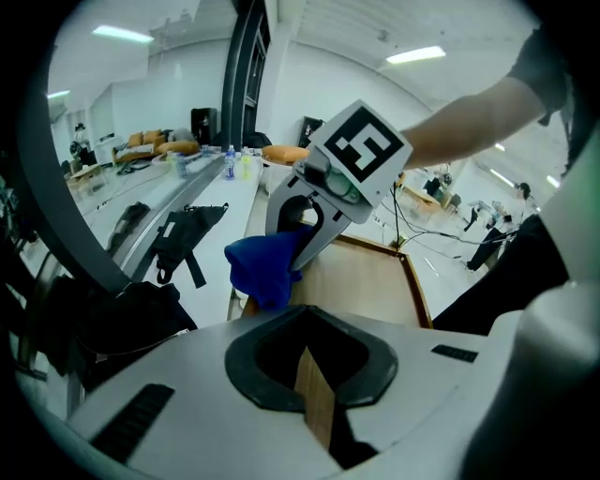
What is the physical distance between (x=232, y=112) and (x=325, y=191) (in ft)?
5.72

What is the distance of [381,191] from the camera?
11.1 centimetres

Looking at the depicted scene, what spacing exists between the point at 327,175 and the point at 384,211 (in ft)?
7.96

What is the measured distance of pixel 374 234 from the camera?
1.63 m

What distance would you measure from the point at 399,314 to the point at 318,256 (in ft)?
0.56

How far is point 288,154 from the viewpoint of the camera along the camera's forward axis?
51.28 inches

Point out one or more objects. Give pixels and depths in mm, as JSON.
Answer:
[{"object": "table", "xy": [367, 280], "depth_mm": 227}]

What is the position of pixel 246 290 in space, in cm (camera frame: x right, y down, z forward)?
(-5.9, 5.4, 13.5)

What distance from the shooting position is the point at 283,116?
224.3cm

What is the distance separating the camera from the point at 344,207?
0.489 feet

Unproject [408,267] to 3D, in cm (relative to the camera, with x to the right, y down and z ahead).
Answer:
(22.8, 6.6, 26.4)

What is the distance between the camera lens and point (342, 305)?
0.18 meters

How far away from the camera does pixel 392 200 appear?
2602 millimetres

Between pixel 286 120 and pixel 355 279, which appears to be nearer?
pixel 355 279

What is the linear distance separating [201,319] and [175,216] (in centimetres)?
42.8

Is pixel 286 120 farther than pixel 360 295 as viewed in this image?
Yes

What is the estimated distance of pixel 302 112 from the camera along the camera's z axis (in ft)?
7.48

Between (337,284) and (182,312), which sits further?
(182,312)
